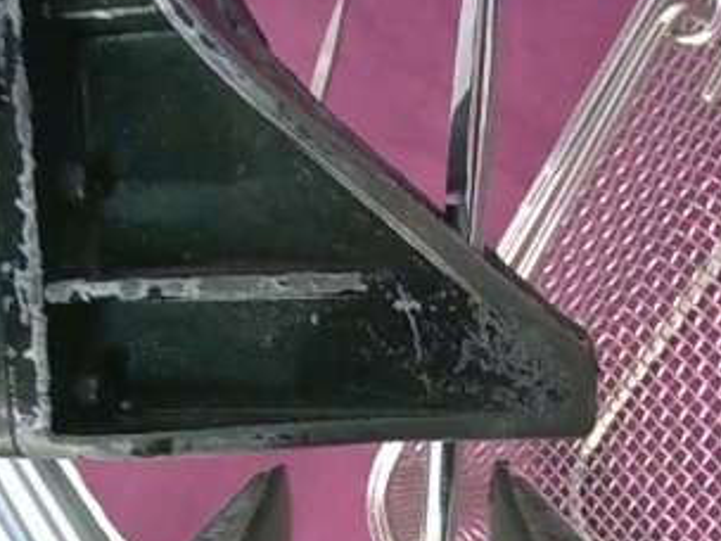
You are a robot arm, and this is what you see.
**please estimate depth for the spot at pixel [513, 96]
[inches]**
15.2 in

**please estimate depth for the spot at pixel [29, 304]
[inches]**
5.4 in

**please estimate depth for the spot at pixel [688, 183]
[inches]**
12.1 in

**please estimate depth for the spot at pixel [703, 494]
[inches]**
12.0 in

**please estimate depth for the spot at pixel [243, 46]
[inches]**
5.7 in

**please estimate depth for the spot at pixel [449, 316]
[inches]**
5.7 in

